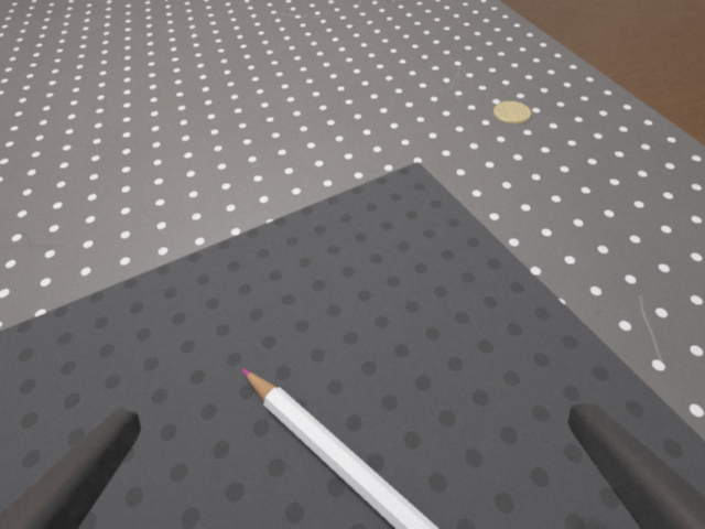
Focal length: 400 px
Between the spot at pixel (524,355) and the spot at pixel (345,170), the one lying at greater depth is the spot at pixel (345,170).
The pencil at (340,457) sits 13 centimeters from the camera.
The distance of the coin at (512,112) from the pencil at (340,457) is about 23 centimeters.
The estimated depth of the coin at (512,112) from the camera is 25 centimeters.
